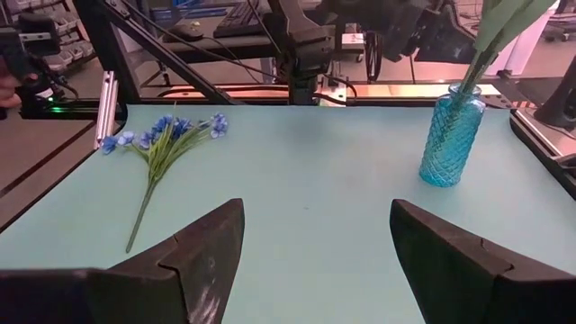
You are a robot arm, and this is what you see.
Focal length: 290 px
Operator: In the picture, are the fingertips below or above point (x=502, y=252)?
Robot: The fingertips appear above point (x=502, y=252) in the picture.
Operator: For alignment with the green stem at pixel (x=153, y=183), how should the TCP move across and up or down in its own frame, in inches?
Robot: Go 8.7 in left and 5.0 in down.
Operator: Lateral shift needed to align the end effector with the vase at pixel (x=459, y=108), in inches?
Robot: Best guess: 7.4 in right.
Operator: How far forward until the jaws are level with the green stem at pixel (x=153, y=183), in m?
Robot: The green stem at pixel (x=153, y=183): 0.304 m.
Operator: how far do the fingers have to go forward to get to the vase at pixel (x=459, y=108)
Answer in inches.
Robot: About 9.9 in, forward only.
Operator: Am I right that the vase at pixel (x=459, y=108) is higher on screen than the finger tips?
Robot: Yes.
